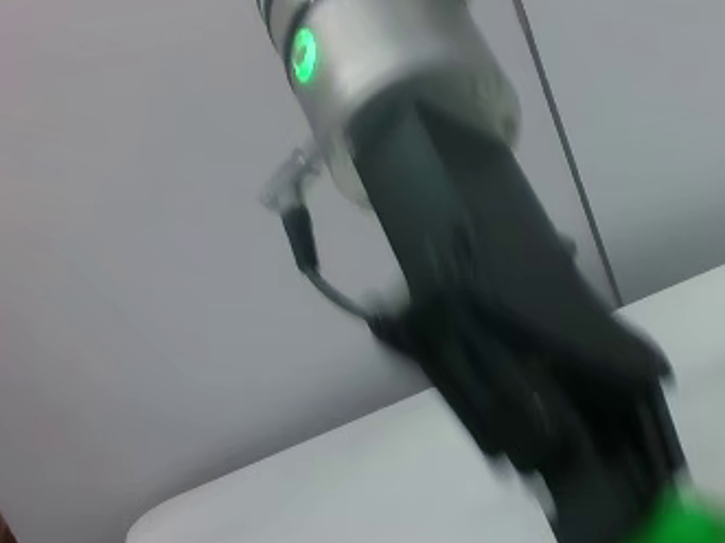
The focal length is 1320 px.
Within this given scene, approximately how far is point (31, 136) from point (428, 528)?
308mm

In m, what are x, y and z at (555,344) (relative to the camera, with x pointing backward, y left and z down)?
(-0.373, -0.054, 0.021)

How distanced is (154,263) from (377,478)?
0.601ft

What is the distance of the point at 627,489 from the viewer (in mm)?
369

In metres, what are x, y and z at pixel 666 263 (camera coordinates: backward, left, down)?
(-0.825, -0.192, -0.005)

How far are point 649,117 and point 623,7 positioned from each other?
6.7cm

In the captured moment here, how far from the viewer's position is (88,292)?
2.527 feet

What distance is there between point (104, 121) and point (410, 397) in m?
0.230

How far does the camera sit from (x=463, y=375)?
0.383 metres

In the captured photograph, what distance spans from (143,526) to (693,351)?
0.325 meters

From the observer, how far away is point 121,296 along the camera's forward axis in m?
0.773

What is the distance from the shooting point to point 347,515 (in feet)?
2.216

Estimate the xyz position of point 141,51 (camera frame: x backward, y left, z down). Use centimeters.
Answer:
(-74.3, 11.8, -11.8)

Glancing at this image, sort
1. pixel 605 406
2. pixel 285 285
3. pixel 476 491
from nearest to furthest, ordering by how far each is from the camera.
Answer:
pixel 605 406 → pixel 476 491 → pixel 285 285

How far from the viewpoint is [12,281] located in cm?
76.5

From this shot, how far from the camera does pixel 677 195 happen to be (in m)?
0.815

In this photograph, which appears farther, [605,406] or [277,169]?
[277,169]

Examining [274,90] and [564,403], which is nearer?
[564,403]

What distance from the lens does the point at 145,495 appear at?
31.41 inches

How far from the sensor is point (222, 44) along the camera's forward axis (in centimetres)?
74.8

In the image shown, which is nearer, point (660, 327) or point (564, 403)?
point (564, 403)

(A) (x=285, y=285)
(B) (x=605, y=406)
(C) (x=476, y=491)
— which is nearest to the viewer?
(B) (x=605, y=406)

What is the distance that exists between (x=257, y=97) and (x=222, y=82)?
0.020 metres
